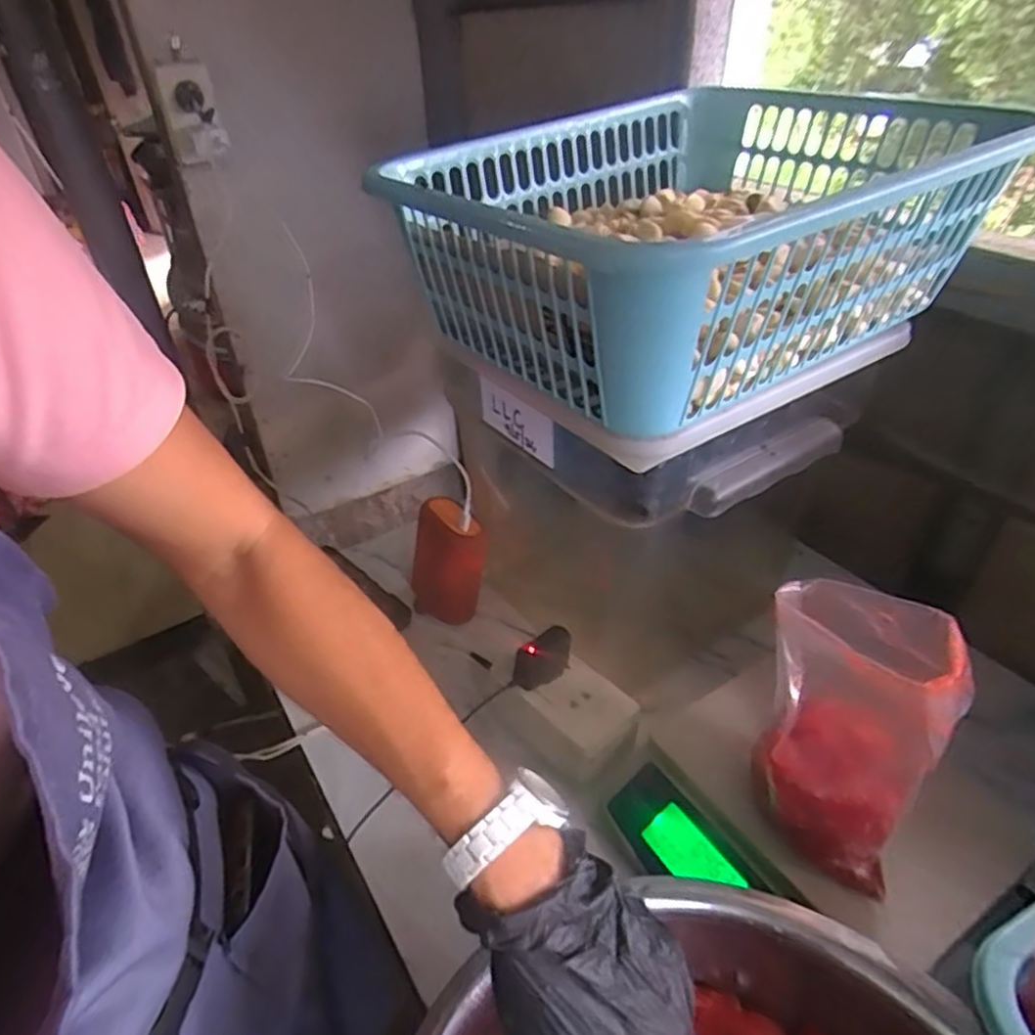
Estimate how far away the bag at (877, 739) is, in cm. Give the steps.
Edges: (863, 587), (863, 894)
Real size ≈ 19.1 cm
Apparent size = 894 − 587 = 307 px
Focal length ≈ 670 px
Distance from the camera = focal length × real size / apparent size = 670 × 19.1 / 307 = 41.7 cm
